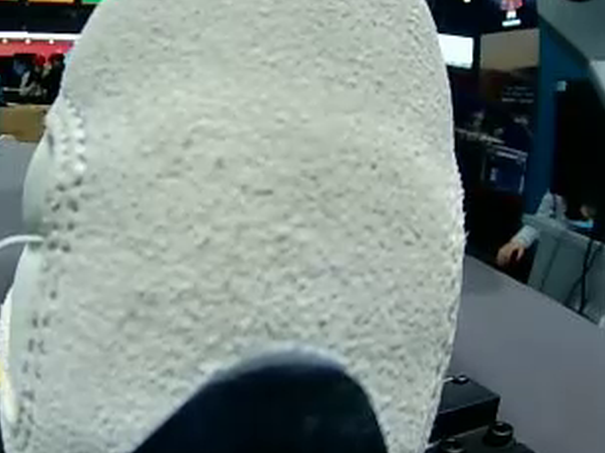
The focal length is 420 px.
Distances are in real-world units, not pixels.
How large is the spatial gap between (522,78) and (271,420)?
464.1 centimetres

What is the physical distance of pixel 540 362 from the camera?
0.21m

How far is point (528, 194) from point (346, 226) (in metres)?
2.52

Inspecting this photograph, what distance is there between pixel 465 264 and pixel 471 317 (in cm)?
14.3

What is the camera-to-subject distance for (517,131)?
3.82 m

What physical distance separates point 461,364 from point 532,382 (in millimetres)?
43

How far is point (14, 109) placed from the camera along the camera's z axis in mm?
2491

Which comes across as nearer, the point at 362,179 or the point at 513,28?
the point at 362,179

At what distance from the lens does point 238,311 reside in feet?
0.16

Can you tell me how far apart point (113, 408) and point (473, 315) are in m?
0.27

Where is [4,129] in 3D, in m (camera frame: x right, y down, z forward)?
(-2.135, -0.716, 2.430)

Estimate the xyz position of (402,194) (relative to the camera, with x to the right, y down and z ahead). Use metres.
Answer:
(0.014, -0.004, 0.057)

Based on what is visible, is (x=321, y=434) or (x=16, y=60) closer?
(x=321, y=434)

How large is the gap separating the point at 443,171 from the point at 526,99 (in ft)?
14.73

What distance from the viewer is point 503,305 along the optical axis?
0.29 meters

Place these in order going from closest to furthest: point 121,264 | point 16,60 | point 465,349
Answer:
point 121,264
point 465,349
point 16,60

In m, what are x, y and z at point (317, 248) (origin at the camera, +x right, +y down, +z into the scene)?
(0.002, 0.003, 0.052)

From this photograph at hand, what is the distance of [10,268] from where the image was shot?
0.664 ft

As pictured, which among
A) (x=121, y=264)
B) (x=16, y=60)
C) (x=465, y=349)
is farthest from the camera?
(x=16, y=60)

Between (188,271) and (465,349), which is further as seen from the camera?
(465,349)

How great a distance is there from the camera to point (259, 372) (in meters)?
0.05

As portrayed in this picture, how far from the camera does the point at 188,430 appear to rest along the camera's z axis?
0.148ft

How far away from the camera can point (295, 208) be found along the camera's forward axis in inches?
2.03
